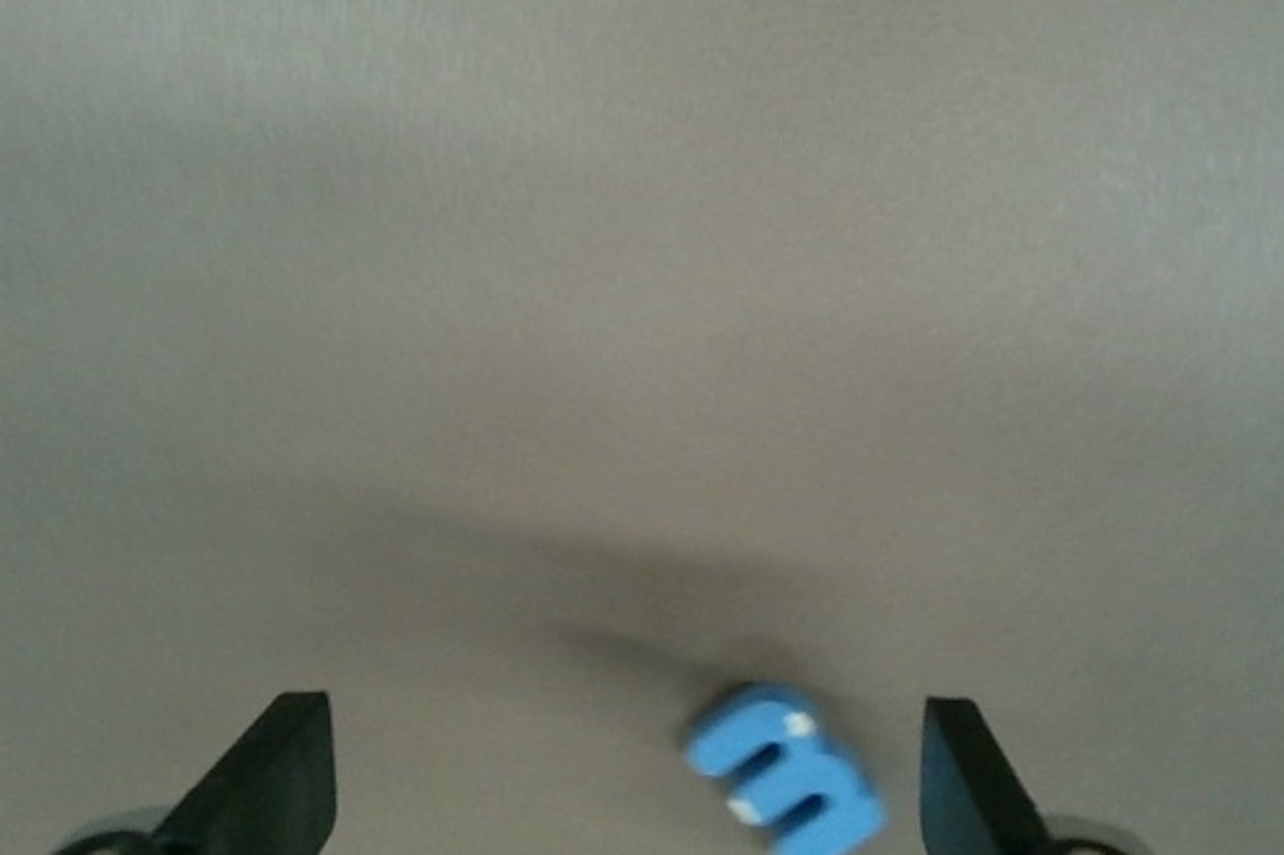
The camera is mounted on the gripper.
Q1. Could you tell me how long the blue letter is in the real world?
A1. 1.5 inches

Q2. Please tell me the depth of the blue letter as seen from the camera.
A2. 7.7 inches

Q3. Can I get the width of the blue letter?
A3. 0.9 inches

